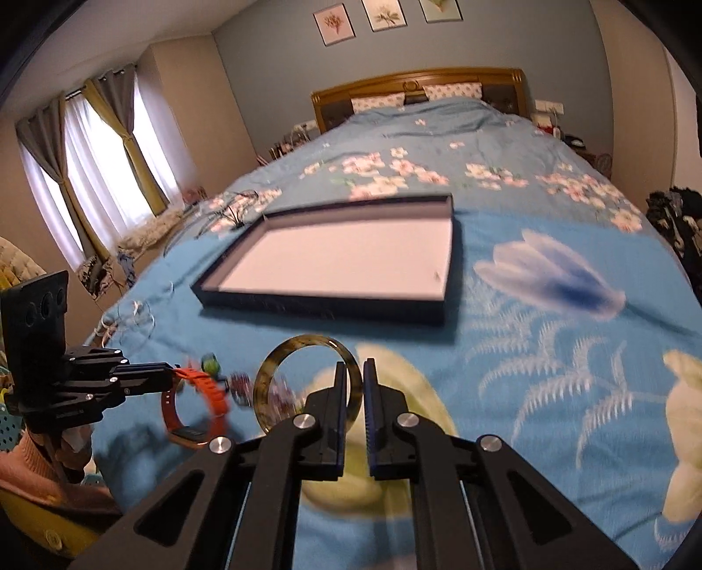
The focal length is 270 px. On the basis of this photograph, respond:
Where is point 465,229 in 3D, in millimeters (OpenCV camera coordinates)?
(132, -87, 287)

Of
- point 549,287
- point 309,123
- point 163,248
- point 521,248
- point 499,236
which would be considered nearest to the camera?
point 549,287

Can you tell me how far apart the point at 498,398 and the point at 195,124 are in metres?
2.957

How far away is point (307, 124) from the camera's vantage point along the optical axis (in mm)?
2169

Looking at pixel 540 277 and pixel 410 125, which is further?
pixel 410 125

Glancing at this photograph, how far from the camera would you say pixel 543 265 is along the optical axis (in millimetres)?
216

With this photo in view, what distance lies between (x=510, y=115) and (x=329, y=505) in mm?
2093

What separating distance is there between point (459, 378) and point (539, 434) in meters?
0.069

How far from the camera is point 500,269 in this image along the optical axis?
0.749 feet

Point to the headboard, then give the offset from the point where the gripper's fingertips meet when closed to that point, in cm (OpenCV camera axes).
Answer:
[417, 83], offset (50.1, -175.0, 139.3)

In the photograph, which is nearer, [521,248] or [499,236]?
[521,248]

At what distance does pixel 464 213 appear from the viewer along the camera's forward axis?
1.012ft

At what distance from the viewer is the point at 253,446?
2.83 inches

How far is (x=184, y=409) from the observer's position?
20.0cm

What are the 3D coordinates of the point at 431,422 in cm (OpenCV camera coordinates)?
(2.5, 3.7, 7.6)

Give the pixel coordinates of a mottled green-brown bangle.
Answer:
[281,355]

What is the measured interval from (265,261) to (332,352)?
197mm

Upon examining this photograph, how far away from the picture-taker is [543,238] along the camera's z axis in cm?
24.4

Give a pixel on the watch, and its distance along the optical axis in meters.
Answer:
(198, 408), 0.198 meters

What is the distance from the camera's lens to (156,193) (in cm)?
191.1

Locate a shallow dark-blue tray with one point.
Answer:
(444,267)
